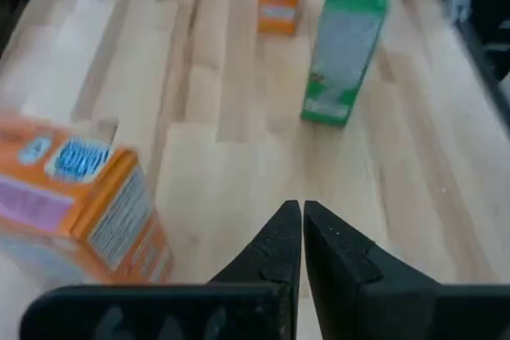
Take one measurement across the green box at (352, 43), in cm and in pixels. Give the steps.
Actual size: about 3.9 cm
Opposite edges: (318, 33), (373, 49)
Size in the image = sqrt((373 - 318)^2 + (49 - 33)^2) = 57 px
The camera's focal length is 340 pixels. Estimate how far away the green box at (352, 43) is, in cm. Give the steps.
Depth = focal length * actual size / size in the image = 340 * 3.9 / 57 = 23.3 cm
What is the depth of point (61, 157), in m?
0.131
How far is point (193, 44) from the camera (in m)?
0.358
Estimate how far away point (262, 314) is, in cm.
3.6
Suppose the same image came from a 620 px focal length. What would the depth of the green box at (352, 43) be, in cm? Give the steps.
Depth = focal length * actual size / size in the image = 620 * 3.9 / 57 = 42.4 cm
